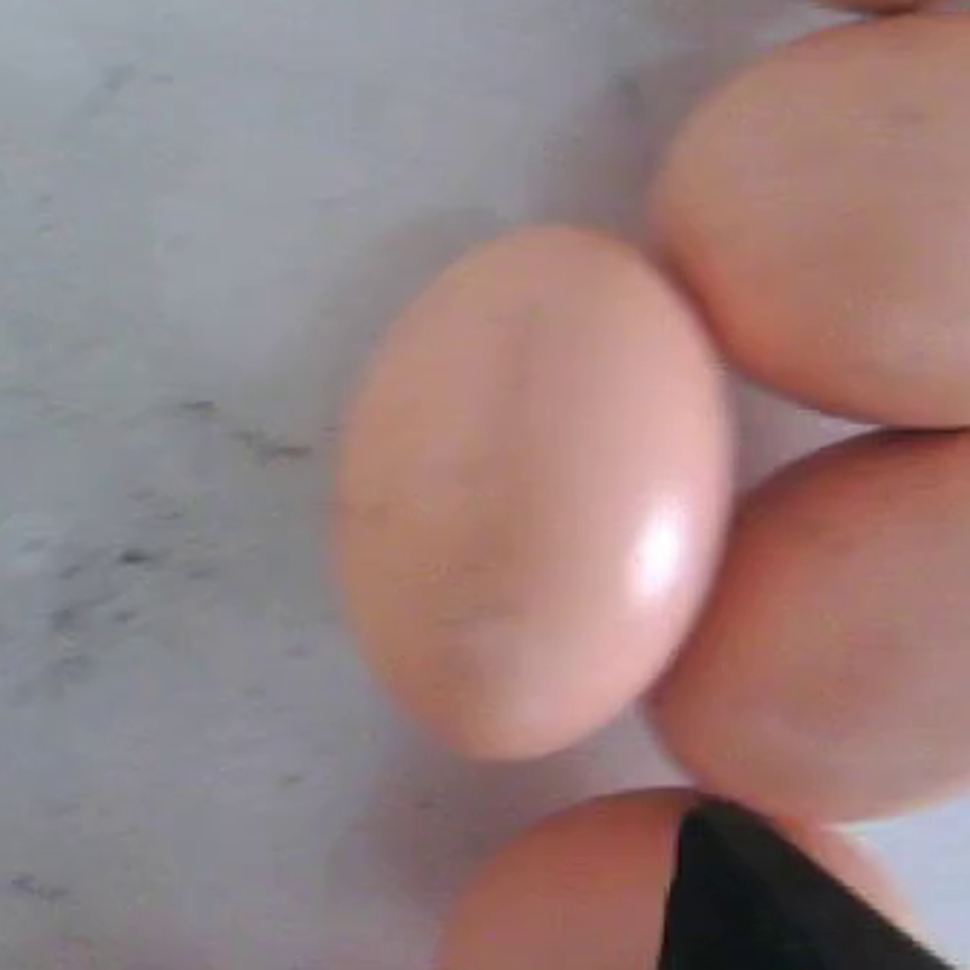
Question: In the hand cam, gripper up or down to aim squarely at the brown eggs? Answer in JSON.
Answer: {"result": "up"}

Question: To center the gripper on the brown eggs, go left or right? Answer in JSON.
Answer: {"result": "right"}

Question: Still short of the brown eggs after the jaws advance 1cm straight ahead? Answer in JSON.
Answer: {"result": true}

